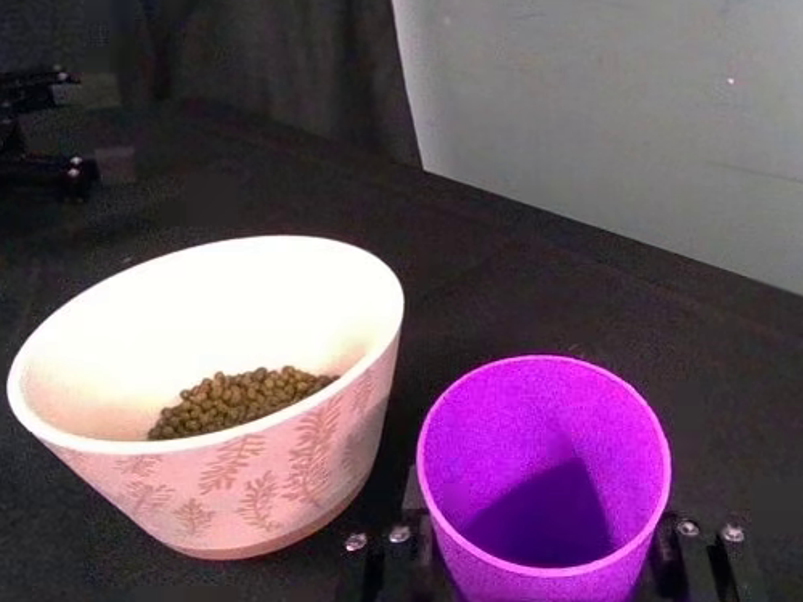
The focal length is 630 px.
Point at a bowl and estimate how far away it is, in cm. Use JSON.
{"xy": [310, 304], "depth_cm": 28.9}
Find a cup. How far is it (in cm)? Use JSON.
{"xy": [543, 456], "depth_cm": 16.3}
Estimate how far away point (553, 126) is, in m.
0.814
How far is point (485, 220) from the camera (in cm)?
46.3
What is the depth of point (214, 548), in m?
0.215
